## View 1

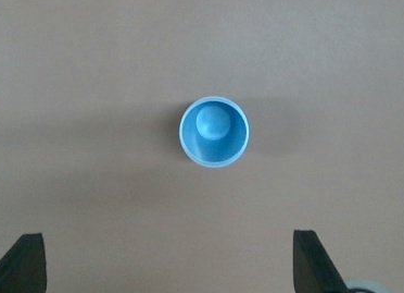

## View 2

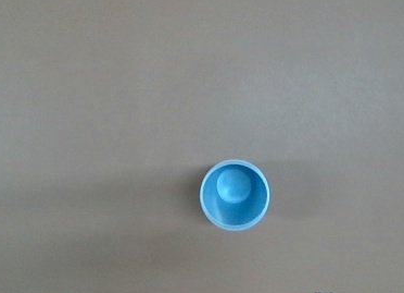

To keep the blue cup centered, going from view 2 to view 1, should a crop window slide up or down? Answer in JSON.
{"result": "up"}
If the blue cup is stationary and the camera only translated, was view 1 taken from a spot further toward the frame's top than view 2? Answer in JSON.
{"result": "no"}
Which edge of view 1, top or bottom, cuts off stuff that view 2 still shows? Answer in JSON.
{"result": "top"}
